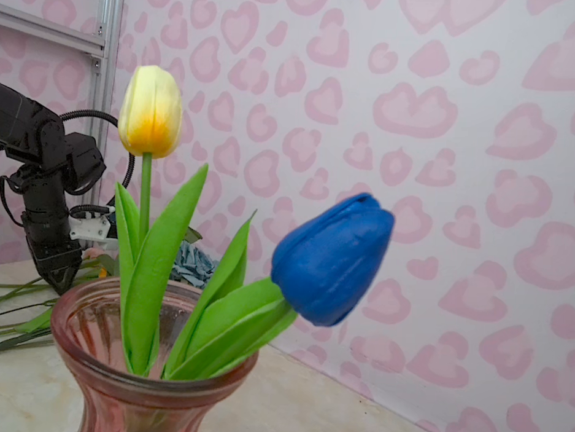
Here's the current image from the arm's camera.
lens-to-spot at pixel (558, 200) distance ... 552 mm
the spot at pixel (243, 46) → the spot at pixel (503, 427) length ... 630 mm
distance between the spot at pixel (505, 324) and the spot at pixel (62, 424) ... 532 mm
the spot at pixel (347, 212) z-depth ... 145 mm
proximity winner the spot at pixel (231, 102) vs the spot at pixel (62, 424) ... the spot at pixel (62, 424)
the spot at pixel (347, 212) / the spot at pixel (558, 200) distance ... 493 mm
nearer the camera, the spot at pixel (505, 324) or the spot at pixel (243, 46) ... the spot at pixel (505, 324)
